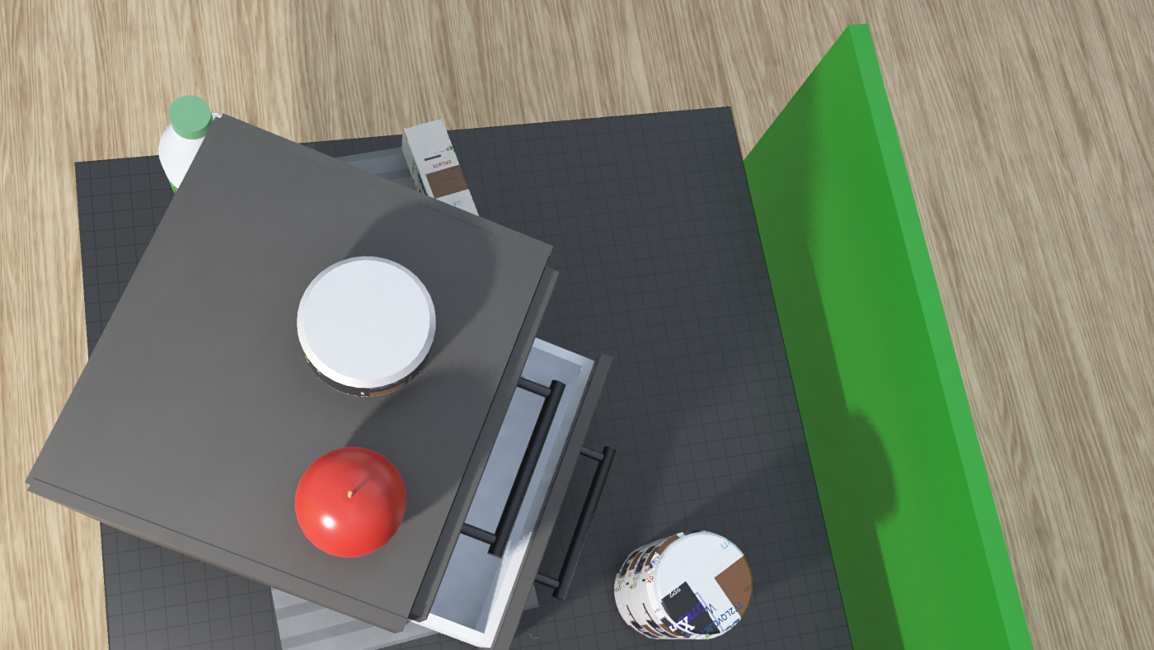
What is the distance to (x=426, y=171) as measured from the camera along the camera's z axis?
1.009 m

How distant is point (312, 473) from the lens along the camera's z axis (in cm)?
64.1

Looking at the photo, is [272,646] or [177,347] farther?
[272,646]

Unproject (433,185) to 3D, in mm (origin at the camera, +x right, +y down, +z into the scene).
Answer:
(-131, -127, 1006)

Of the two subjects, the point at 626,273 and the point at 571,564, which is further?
the point at 626,273

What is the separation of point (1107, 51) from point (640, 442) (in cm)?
145.4

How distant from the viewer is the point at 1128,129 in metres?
1.958

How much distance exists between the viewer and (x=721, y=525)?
101.5 centimetres

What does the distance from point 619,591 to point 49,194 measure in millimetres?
1103

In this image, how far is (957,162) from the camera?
6.157ft

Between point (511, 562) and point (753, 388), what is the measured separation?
0.319m

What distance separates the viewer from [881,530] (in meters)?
1.090

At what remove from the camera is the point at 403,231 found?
2.431 ft

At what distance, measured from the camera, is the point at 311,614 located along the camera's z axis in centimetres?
93.2

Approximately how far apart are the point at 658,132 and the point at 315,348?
0.541 meters

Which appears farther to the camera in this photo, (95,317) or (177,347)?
(95,317)

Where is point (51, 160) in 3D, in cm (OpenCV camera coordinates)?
(-76.4, -23.9, 160.8)
